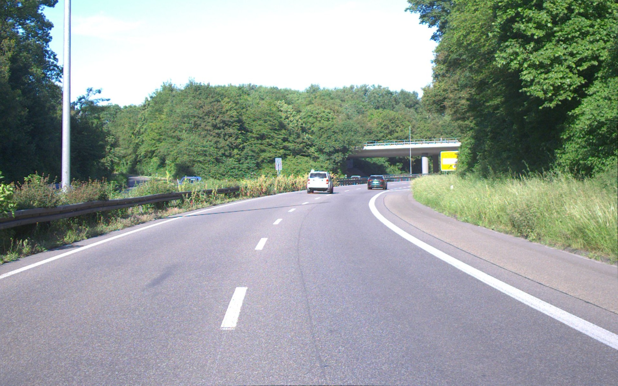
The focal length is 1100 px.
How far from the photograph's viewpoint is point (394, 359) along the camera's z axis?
9316mm

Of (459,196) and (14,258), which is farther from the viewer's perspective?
(459,196)

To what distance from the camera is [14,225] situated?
67.9ft

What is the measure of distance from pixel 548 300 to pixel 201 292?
4.47 meters

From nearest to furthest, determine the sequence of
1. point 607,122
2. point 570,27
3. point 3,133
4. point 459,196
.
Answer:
1. point 607,122
2. point 570,27
3. point 459,196
4. point 3,133

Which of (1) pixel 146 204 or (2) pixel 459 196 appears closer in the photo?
(1) pixel 146 204

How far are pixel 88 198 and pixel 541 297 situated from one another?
1662 cm

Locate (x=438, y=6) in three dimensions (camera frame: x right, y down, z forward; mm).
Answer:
(7141, -9832, 59719)

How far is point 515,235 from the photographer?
29.2 m

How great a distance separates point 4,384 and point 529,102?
37.1 metres

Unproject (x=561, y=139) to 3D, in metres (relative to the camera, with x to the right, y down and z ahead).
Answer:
(10.26, -2.00, 44.41)

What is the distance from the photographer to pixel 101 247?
22649 millimetres

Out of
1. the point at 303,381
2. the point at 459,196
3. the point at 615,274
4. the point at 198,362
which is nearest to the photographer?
the point at 303,381

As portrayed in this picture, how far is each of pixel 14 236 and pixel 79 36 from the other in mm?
11813

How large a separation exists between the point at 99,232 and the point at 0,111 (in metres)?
49.3

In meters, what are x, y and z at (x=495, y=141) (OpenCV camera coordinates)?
(10.91, -2.77, 63.74)

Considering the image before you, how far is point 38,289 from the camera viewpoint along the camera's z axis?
47.6ft

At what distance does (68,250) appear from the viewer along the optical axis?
21.7 m

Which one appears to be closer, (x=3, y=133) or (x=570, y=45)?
(x=570, y=45)

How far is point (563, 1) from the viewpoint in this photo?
1411 inches

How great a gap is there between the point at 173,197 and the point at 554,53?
616 inches

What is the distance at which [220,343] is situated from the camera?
1007 centimetres

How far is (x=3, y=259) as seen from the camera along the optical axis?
17883 mm
